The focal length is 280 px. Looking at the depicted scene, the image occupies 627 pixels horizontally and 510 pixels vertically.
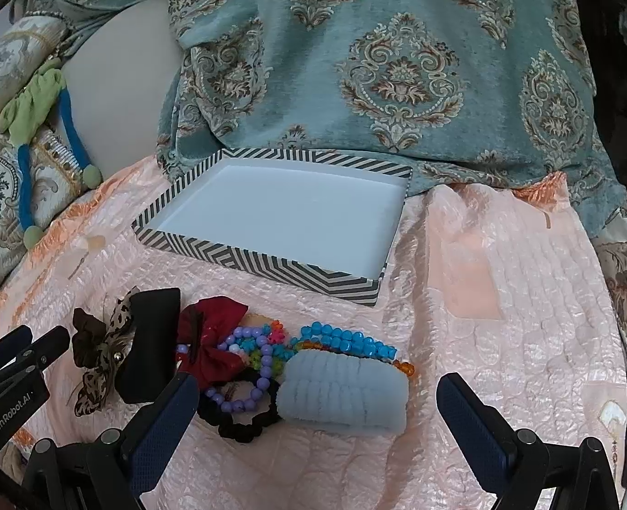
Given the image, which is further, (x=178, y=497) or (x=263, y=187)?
(x=263, y=187)

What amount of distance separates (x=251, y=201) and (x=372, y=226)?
0.575 feet

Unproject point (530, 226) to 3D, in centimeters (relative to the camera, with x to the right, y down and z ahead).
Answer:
(31.5, -5.4, 32.5)

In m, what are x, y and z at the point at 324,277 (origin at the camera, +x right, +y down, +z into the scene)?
(0.010, 0.019, 0.239)

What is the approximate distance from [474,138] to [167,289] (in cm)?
48.4

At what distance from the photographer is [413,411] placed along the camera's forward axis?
0.16 meters

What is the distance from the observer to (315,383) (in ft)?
0.52

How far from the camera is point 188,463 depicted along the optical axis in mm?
146

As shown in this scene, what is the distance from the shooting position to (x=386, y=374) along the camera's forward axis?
0.16 metres

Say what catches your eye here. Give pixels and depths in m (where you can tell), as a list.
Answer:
- black scrunchie (242, 419): 0.171 m
- teal patterned blanket (402, 70): 0.381 m
- light blue band (343, 393)

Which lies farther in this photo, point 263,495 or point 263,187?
point 263,187

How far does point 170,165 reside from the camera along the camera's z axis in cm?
49.2

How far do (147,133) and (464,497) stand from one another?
841 mm

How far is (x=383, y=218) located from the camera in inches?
13.41

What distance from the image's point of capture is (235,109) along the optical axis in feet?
1.57

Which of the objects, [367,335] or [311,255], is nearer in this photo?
[367,335]

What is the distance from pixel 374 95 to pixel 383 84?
1.05 inches

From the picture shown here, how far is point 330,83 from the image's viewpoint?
41.6 cm
